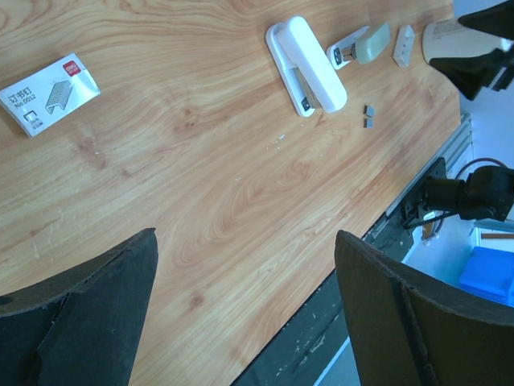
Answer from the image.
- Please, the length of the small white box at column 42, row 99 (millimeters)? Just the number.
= 54
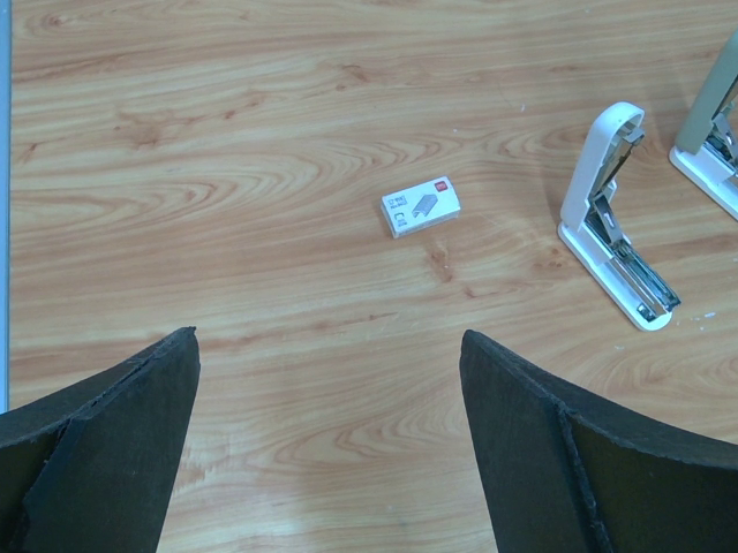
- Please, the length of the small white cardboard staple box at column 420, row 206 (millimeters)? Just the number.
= 55
